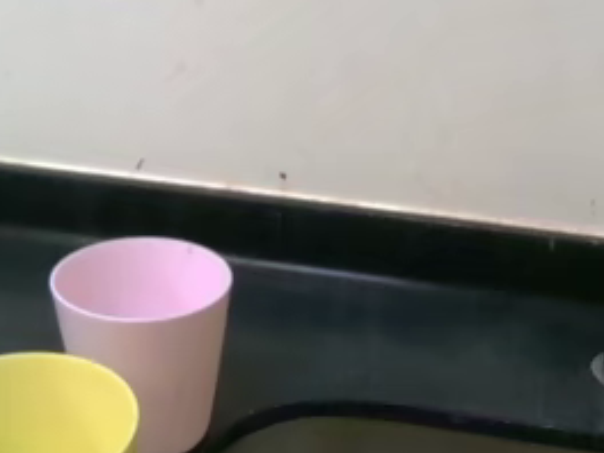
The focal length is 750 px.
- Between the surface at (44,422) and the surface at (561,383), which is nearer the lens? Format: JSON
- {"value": "surface at (44,422)"}
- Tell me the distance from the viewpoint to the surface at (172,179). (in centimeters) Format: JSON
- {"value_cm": 51.2}
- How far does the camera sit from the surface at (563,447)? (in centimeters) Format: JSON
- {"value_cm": 35.9}
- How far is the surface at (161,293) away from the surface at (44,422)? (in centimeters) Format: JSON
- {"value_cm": 9.6}
